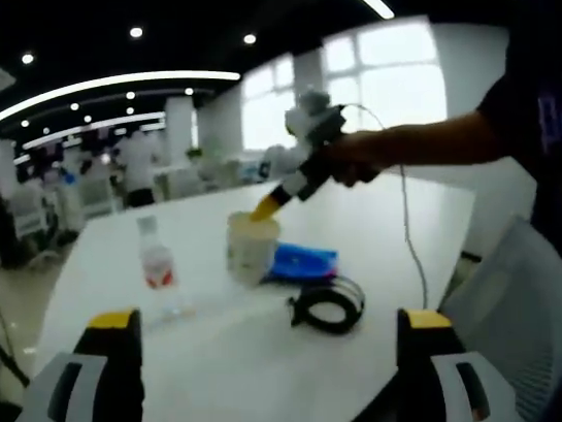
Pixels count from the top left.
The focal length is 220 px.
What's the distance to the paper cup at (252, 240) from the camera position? That's 25.8 cm.
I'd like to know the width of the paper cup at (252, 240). Roughly 6.1 cm.
